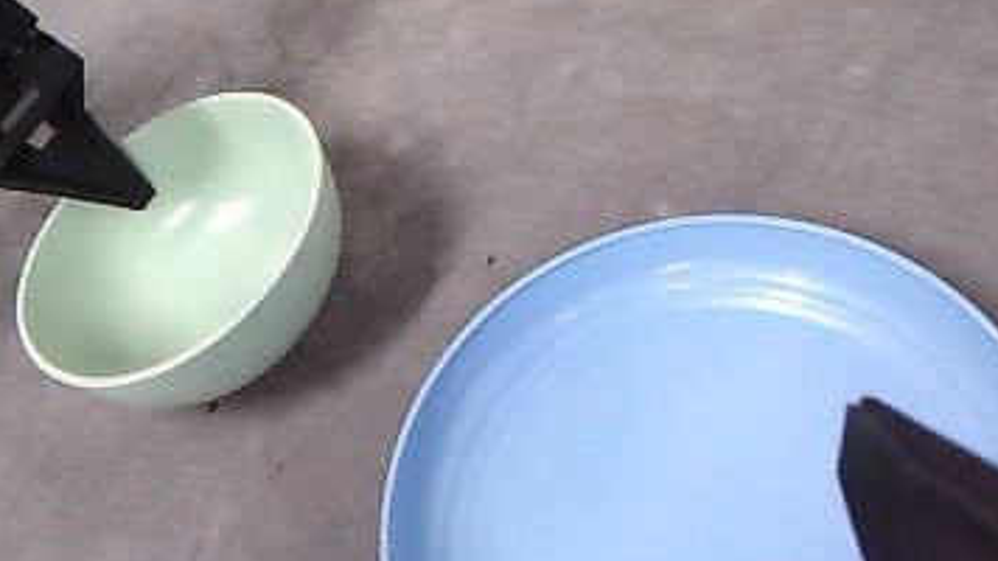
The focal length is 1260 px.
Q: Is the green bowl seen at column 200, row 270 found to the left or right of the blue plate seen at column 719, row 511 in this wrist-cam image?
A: left
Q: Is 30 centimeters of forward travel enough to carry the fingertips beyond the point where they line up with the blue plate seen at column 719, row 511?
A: yes
